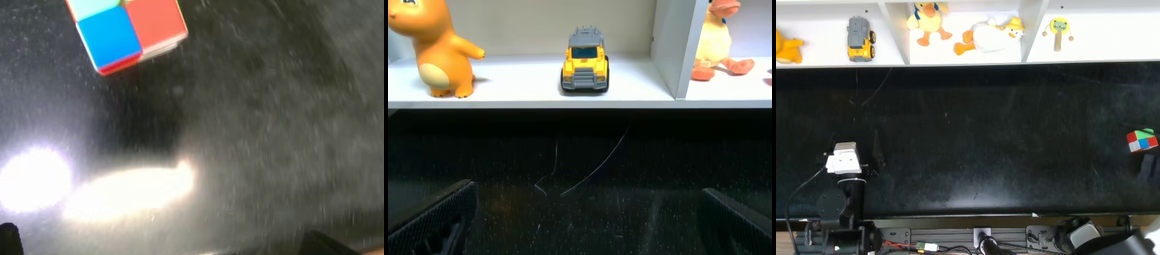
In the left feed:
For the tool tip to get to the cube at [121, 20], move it 2.0 cm left, 5.9 cm up and 7.9 cm forward.
